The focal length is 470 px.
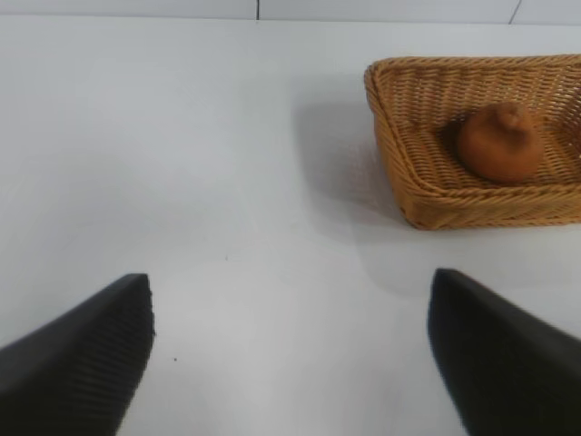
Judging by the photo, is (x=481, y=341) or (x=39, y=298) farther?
(x=39, y=298)

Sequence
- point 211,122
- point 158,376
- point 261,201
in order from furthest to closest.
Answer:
point 211,122
point 261,201
point 158,376

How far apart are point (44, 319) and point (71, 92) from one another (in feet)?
0.939

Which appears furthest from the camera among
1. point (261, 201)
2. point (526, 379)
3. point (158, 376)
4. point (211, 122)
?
point (211, 122)

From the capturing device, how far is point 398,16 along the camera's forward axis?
693 millimetres

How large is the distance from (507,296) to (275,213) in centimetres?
21.4

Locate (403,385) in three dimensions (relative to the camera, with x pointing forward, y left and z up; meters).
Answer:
(0.341, -0.077, -0.130)

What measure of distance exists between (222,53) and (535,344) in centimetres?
58.8

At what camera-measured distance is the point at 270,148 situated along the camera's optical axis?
1.640ft

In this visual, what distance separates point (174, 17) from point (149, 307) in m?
0.616

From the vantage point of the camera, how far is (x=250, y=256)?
1.326 feet

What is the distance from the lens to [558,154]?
0.510 metres

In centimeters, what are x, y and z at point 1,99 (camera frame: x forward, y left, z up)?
(51.5, 32.1, 11.6)

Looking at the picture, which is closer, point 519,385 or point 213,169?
point 519,385

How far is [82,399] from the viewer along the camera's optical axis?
3.42 inches

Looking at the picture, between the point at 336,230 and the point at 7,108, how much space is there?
37.6 centimetres

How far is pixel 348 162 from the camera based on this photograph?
0.495 m

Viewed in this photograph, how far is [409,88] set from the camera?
0.499 meters

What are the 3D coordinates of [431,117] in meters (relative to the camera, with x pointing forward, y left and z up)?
(0.525, -0.151, 0.099)

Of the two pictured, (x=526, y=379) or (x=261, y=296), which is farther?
(x=261, y=296)

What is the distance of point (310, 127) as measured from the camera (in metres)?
0.529

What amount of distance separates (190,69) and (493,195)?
0.389 meters

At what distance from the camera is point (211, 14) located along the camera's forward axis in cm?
65.8
